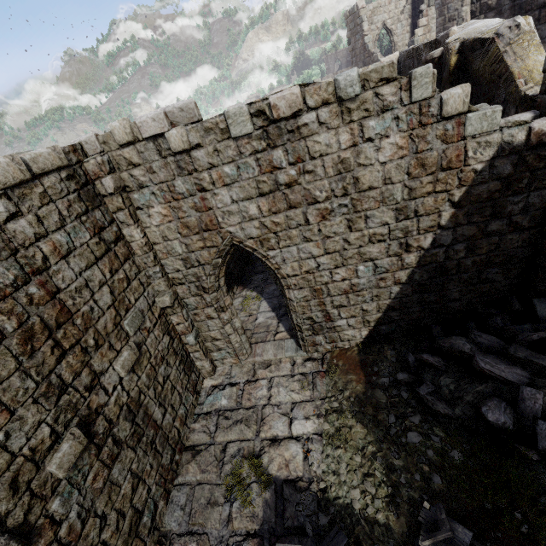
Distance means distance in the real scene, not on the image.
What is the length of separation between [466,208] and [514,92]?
10.5ft

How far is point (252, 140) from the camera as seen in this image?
5.21m

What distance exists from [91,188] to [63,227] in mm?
1171

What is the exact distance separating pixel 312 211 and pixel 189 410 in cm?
617

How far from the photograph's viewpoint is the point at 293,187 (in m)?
5.59

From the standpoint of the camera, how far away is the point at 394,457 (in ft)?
17.6

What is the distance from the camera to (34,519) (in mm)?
3631

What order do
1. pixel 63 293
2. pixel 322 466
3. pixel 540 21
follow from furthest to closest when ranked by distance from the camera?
pixel 540 21, pixel 322 466, pixel 63 293

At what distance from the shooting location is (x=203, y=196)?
585cm

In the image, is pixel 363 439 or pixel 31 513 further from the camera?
pixel 363 439

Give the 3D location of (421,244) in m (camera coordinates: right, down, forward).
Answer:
(3.27, -0.63, 6.04)

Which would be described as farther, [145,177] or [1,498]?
[145,177]

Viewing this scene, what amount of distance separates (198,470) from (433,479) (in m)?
4.91

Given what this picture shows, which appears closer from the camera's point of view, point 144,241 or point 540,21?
point 144,241

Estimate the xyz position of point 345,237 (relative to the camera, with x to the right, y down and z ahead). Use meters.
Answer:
(1.63, -0.79, 6.10)

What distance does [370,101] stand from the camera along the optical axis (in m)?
4.76

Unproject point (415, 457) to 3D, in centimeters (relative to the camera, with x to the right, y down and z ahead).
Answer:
(274, 357, 527)

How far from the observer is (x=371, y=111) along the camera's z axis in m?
4.83

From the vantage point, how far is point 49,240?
14.8 ft

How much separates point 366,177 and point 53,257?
5.76 meters

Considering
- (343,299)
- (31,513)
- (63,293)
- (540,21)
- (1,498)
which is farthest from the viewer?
(540,21)

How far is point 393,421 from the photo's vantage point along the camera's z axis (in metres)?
5.87

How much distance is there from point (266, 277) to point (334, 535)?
941 cm
